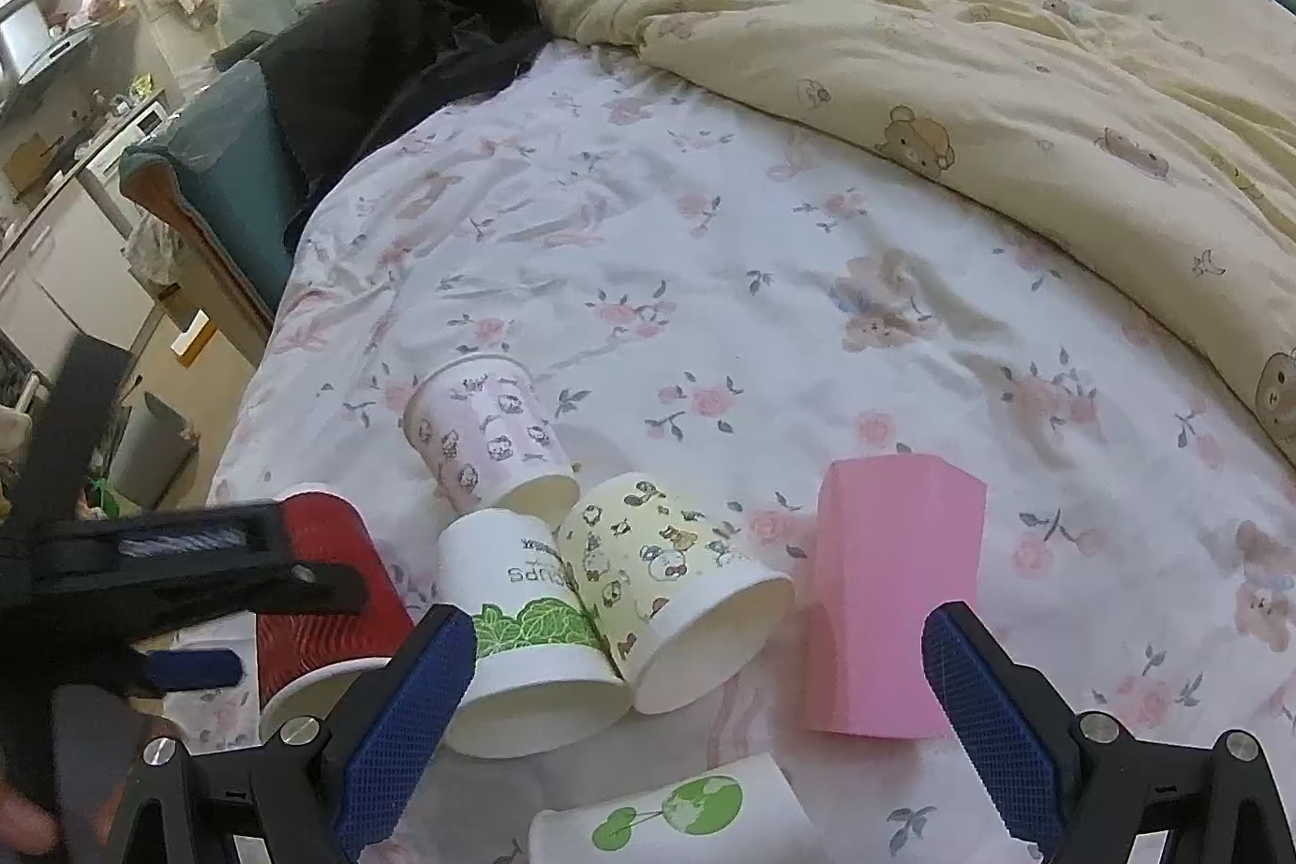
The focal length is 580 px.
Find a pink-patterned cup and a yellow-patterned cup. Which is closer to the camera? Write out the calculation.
Pink-patterned cup: pixel (479, 428), depth: about 22.9 cm
Yellow-patterned cup: pixel (682, 610), depth: about 16.9 cm
Comparison: 16.9 < 22.9
Answer: yellow-patterned cup
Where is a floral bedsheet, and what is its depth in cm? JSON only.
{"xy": [734, 301], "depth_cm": 32.7}
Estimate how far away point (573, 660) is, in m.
0.174
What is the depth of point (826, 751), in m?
0.193
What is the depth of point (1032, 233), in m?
0.303
